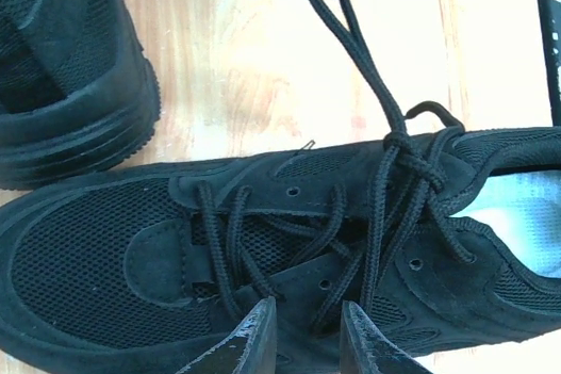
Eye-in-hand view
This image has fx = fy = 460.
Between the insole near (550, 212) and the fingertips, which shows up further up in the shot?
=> The insole near (550, 212) is further up in the shot.
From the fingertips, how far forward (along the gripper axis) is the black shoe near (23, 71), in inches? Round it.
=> Roughly 2 inches ahead of the tips.
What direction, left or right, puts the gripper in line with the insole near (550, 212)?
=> That's right.
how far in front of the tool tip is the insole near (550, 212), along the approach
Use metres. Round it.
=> Close to 0.06 metres.
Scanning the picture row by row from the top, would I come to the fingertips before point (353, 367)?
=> Yes.
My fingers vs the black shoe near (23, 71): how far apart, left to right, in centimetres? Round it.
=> 9 centimetres to the left to line up with the black shoe near (23, 71).
